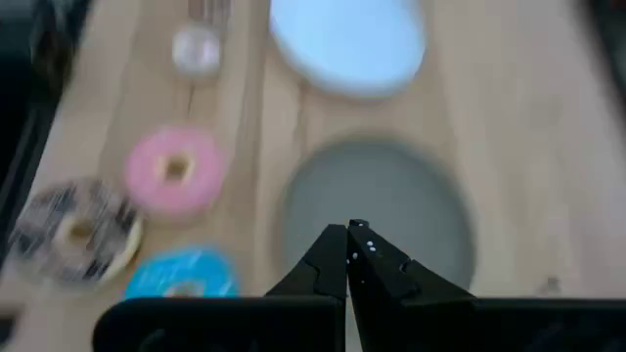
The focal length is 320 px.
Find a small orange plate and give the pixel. Can't see any small orange plate.
